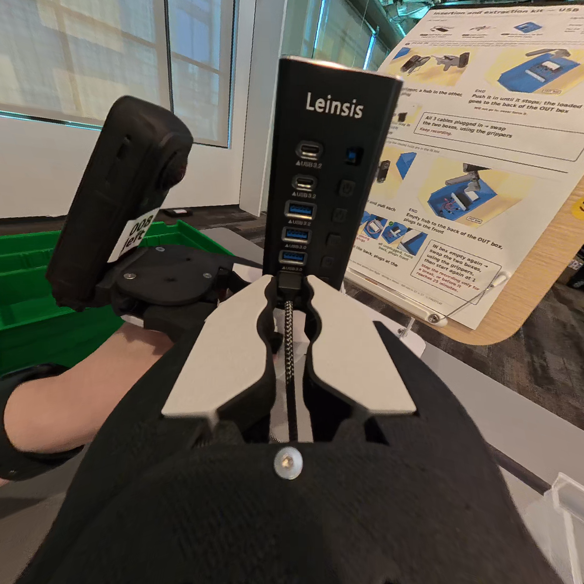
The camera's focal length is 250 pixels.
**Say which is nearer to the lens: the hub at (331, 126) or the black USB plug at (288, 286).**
the hub

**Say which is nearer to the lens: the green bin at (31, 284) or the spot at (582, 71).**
the spot at (582, 71)

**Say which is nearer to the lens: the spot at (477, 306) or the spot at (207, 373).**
the spot at (207, 373)

